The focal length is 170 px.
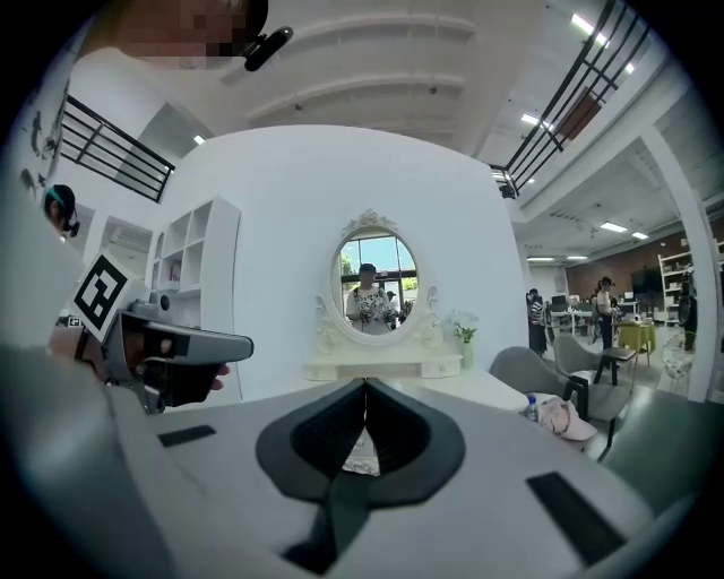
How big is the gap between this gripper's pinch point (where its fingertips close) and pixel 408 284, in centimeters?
78.5

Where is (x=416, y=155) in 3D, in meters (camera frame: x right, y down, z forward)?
(0.346, -0.912, 0.940)

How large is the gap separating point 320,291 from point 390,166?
884mm

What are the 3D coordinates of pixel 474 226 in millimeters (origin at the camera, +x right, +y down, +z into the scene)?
(628, -374, 851)

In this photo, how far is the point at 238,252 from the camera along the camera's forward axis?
1.009 metres

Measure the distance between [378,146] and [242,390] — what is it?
6.301 ft

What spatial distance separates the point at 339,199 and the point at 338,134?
678 mm

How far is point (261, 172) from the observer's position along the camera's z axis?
1.053 meters

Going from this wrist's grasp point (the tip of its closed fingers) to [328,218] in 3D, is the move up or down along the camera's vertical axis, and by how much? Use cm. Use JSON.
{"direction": "up", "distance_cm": 47.6}

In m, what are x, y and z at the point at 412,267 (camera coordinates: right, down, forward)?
(0.243, -0.126, 0.857)

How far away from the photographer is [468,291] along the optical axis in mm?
816

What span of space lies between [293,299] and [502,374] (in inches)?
47.47

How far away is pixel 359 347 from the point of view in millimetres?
830

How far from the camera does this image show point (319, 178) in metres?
0.978

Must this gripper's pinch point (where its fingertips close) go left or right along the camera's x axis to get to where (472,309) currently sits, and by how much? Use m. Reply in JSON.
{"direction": "right", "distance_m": 0.566}

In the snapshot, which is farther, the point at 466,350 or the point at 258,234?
the point at 258,234

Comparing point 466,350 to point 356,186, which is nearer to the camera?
point 466,350

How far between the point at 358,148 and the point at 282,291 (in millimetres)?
1083

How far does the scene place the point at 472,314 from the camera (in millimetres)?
693

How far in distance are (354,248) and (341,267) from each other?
128 millimetres

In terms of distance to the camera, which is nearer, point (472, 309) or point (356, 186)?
point (472, 309)

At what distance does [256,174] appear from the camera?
1.057 metres

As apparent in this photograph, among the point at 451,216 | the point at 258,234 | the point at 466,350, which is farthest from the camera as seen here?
the point at 258,234

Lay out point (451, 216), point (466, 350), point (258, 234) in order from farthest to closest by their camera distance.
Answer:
point (258, 234) → point (451, 216) → point (466, 350)

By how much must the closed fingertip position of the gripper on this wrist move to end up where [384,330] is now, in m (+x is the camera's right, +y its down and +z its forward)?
(0.101, 0.140, 0.724)

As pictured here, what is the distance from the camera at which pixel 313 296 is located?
2.957 feet

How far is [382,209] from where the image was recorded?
0.901 meters
